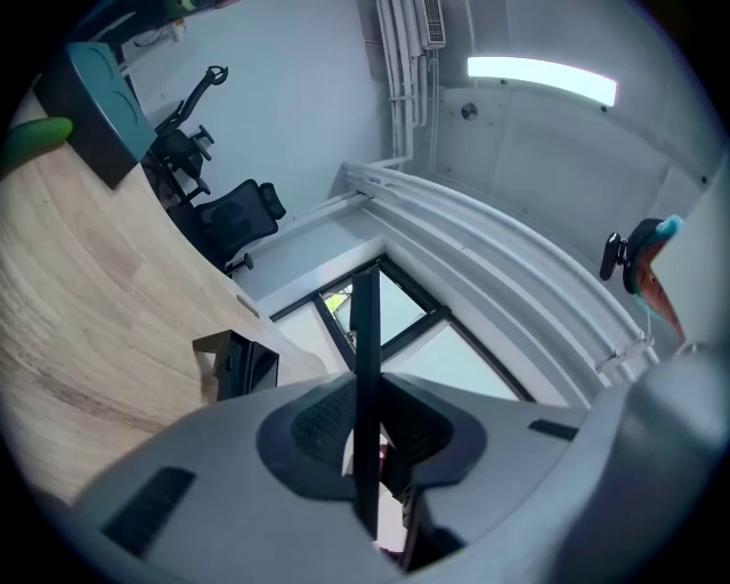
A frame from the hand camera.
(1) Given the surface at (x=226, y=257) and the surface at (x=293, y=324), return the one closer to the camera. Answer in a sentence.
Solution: Between the surface at (x=226, y=257) and the surface at (x=293, y=324), the one that comes first in depth is the surface at (x=226, y=257).
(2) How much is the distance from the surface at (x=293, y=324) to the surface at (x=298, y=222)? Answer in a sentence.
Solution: A straight line from the surface at (x=293, y=324) to the surface at (x=298, y=222) would be 108 centimeters long.
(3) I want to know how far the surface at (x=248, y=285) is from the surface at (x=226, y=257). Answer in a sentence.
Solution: Measured in 3D, the distance from the surface at (x=248, y=285) to the surface at (x=226, y=257) is 47 centimeters.
